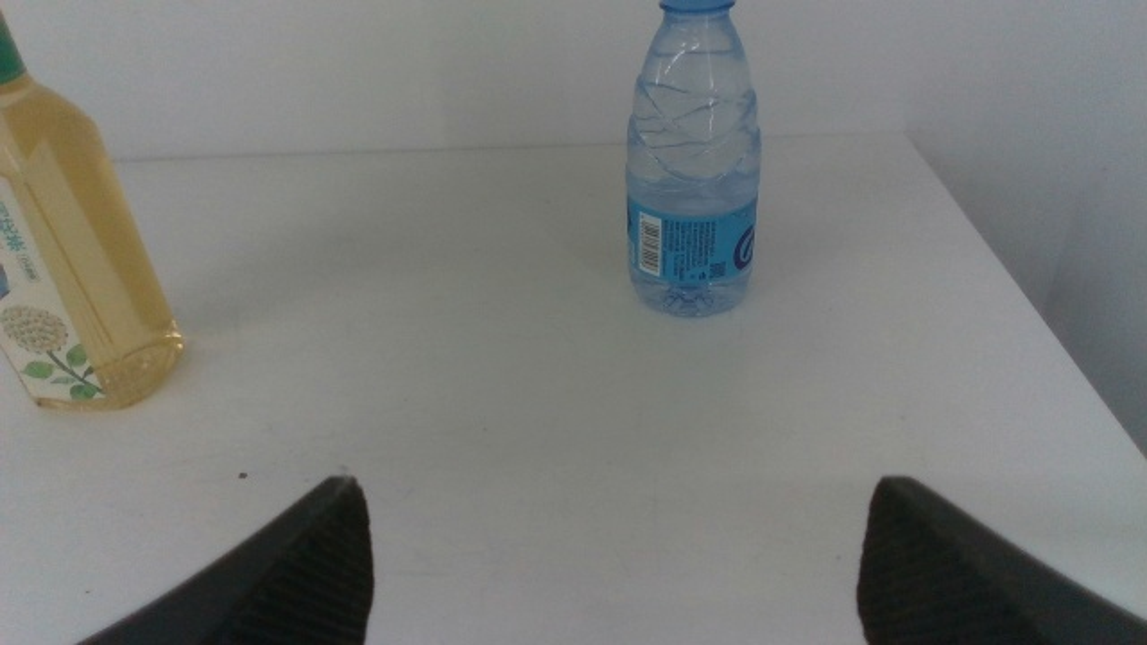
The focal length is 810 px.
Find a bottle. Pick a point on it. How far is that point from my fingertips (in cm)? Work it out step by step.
Where the fingertips would meet: at (618, 537), depth ≈ 11.9 cm
Bottle: at (694, 133), depth ≈ 36.3 cm
Ahead = object depth − fingertip depth = 36.3 − 11.9 = 24.4 cm
Right of the fingertips ≈ 4.7 cm
Down from the fingertips ≈ -11.6 cm
Total distance = √(ahead² + right² + down²) = √(24.4² + 4.7² + (-11.6)²) = 27.4 cm
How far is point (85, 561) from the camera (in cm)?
31.3
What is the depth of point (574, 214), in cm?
52.7
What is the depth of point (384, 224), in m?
0.524
